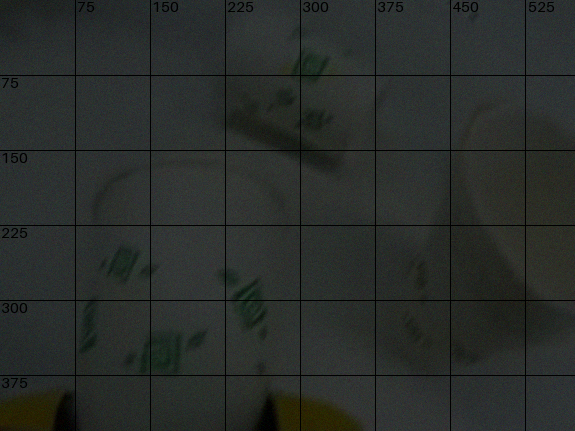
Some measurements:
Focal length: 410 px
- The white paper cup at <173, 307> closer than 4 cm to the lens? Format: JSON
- {"estimate": false}
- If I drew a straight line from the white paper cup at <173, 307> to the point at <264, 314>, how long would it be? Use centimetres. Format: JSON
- {"estimate_cm": 2.5}
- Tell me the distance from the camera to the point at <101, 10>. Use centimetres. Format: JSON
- {"estimate_cm": 34.2}
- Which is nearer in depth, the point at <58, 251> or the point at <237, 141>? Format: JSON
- {"estimate": "point at <58, 251>"}
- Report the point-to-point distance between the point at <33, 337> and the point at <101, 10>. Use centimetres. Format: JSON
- {"estimate_cm": 33.1}
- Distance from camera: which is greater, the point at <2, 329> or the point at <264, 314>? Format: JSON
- {"estimate": "point at <2, 329>"}
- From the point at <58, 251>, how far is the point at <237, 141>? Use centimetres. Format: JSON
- {"estimate_cm": 12.6}
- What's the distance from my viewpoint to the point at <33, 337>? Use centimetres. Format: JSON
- {"estimate_cm": 16.7}
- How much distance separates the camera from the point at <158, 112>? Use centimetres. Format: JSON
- {"estimate_cm": 25.9}
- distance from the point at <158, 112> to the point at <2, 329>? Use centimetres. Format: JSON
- {"estimate_cm": 17.2}
